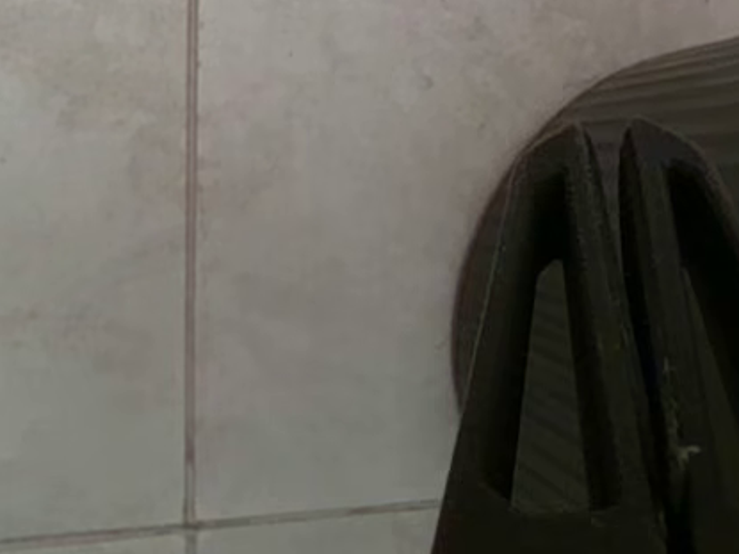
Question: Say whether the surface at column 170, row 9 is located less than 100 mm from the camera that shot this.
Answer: no

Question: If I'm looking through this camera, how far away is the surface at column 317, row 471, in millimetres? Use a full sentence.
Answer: The depth of the surface at column 317, row 471 is 382 mm.

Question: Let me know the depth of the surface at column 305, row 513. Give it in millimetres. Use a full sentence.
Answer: The distance from the camera to the surface at column 305, row 513 is 382 mm.

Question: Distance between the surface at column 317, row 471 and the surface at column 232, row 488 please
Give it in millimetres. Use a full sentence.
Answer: As the crow flies, the surface at column 317, row 471 to the surface at column 232, row 488 is 27 mm.

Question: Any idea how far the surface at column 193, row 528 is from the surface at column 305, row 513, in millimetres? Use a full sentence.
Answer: The actual distance between the surface at column 193, row 528 and the surface at column 305, row 513 is close to 35 mm.

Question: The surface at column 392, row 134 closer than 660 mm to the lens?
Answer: yes

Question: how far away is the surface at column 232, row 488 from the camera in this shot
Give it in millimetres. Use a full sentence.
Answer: In camera coordinates, the surface at column 232, row 488 has a depth of 376 mm.

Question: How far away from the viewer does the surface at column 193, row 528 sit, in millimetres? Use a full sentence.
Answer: By my estimate, the surface at column 193, row 528 is 375 mm from the camera.

